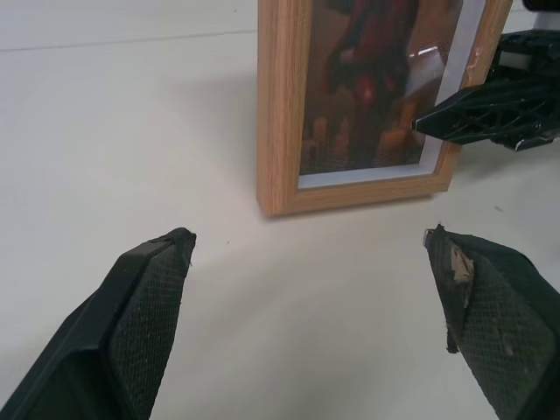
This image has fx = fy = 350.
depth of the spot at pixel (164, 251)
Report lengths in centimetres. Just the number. 8.3
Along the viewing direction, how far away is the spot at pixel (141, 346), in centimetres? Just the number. 6.8
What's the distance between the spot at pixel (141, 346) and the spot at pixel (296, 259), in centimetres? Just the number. 10.3
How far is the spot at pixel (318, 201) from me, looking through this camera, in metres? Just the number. 0.180
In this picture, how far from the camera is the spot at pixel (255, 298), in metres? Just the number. 0.144
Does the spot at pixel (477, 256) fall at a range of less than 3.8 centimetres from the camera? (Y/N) N
